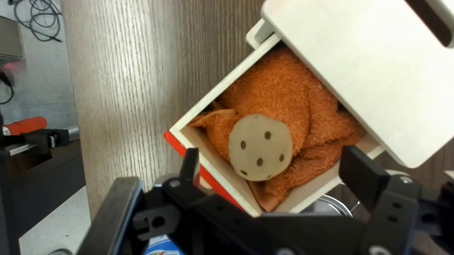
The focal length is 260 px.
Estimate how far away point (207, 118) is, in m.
0.221
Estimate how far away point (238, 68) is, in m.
0.185
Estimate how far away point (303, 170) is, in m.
0.217
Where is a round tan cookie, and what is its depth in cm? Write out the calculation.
Pixel: (260, 147)
Edges: (260, 114), (260, 181)
Size in the image = 181 - 114 = 67 px
Physical size ~ 5.3 cm
Depth = focal length * physical size / size in the image = 260 * 5.3 / 67 = 20.6 cm
